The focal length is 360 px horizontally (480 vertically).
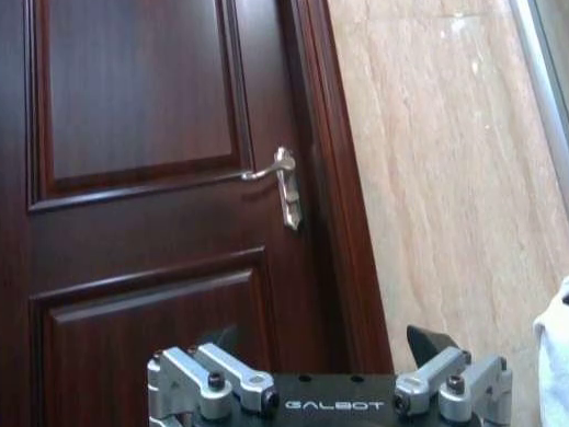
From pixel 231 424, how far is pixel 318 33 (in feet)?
2.395

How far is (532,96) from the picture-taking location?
0.823 m

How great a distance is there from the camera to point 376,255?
69.1 cm

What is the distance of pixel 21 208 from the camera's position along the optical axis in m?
0.716

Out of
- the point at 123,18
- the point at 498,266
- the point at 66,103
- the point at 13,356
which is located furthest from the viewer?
the point at 123,18

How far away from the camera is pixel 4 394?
649mm

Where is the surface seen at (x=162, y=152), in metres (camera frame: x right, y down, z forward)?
(-0.256, -0.098, 0.776)

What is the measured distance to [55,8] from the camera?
818mm

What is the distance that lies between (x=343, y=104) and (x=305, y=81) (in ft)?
0.327

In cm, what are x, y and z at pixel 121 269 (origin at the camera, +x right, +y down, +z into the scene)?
(-31.6, 8.2, 71.4)

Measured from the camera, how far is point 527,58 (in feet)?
2.749

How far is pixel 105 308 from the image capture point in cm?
69.7

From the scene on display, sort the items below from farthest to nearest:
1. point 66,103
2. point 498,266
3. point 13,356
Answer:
point 66,103, point 498,266, point 13,356

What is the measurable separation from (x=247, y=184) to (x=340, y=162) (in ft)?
0.691

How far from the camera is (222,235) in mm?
755

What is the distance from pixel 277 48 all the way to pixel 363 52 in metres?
0.210

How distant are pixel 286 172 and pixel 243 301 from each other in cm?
22.9

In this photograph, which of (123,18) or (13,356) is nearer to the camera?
(13,356)

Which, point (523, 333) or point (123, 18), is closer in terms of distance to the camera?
point (523, 333)

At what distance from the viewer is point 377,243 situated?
69.5 centimetres

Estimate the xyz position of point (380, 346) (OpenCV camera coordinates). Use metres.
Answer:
(0.179, 0.182, 0.637)

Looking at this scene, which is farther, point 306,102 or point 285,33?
point 285,33

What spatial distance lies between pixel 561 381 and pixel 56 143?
3.230ft
